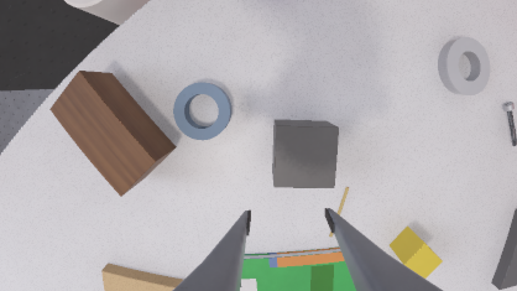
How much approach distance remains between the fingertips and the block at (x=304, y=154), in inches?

3.7 inches.

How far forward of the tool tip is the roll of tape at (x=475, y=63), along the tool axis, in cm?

13.9 centimeters.

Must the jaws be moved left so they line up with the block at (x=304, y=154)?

No.

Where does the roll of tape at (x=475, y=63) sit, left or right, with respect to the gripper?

Right.

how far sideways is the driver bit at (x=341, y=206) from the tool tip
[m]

Right 0.066 meters.

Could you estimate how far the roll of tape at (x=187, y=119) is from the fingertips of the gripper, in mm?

159 millimeters.

